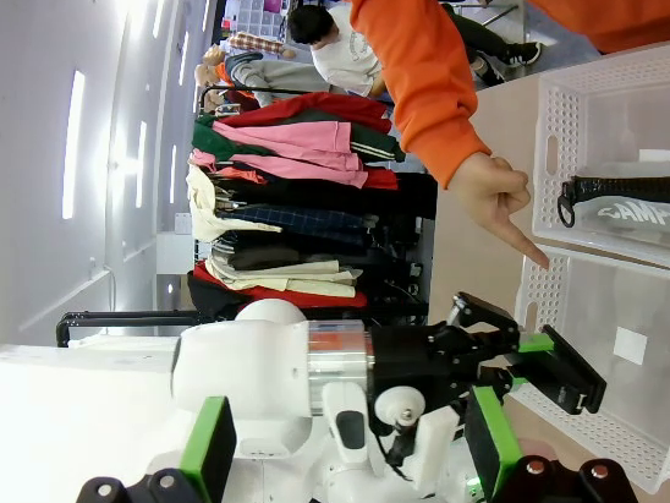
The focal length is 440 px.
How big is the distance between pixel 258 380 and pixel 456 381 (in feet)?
0.539

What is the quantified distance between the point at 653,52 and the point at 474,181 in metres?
0.235

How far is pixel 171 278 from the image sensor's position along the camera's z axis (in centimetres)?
534.7

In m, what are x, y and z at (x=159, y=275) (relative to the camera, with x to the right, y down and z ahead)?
(-2.211, 0.291, 5.302)

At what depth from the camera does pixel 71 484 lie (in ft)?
5.366

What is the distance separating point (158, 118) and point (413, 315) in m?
3.849

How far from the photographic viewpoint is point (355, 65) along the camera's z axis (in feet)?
6.340

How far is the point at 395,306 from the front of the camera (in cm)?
230.8

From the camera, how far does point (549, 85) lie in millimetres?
501

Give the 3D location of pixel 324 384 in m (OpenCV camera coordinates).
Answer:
(-0.009, 0.108, 0.350)

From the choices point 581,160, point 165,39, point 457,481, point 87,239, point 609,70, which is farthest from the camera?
point 165,39

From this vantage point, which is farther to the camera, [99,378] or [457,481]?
[99,378]

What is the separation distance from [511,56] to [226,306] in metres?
1.766

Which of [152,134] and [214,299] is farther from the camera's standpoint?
[152,134]

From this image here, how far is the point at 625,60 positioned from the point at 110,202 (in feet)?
13.666

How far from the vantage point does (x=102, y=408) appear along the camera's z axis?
1694mm

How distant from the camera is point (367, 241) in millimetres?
2062

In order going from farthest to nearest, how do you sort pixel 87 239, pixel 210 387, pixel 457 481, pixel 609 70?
pixel 87 239 > pixel 457 481 > pixel 609 70 > pixel 210 387

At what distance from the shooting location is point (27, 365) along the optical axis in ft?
5.345

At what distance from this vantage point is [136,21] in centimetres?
368.1

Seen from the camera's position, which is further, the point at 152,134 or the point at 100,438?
the point at 152,134

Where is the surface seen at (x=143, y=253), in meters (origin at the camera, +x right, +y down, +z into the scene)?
(-2.211, 0.011, 4.820)

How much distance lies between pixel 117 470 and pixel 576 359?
2031mm
